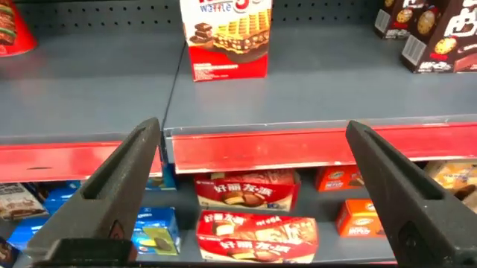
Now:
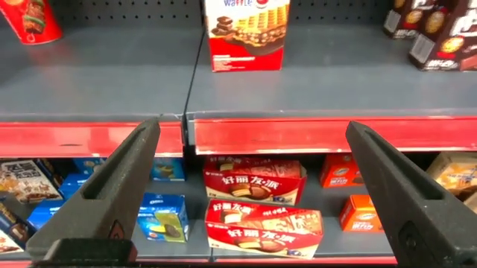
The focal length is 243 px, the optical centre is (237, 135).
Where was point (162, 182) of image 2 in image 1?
[153, 191]
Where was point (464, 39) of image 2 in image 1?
[457, 39]
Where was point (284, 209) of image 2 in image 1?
[278, 218]
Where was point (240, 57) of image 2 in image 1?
[222, 65]
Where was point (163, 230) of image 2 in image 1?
[153, 244]
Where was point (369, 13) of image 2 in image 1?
[358, 13]
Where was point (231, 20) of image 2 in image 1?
[210, 27]
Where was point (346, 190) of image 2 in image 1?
[342, 194]
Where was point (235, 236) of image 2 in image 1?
[228, 248]
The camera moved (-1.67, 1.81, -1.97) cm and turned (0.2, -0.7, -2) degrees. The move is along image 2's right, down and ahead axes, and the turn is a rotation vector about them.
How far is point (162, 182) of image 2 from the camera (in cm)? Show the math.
In image 1: (153, 191)
Lens distortion: small
Without the rotation = (153, 191) rotated by (-0.2, 0.7, 2) degrees = (154, 189)
Parallax in x = 154 - 162 = -8 px, too small to triangulate
Depth ≈ 70.4 cm
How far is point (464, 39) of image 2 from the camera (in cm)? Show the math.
In image 1: (457, 39)
Lens distortion: small
Without the rotation = (457, 39) rotated by (-0.2, 0.7, 2) degrees = (465, 47)
Parallax in y = 47 - 39 = 8 px, too small to triangulate
Depth ≈ 32.3 cm
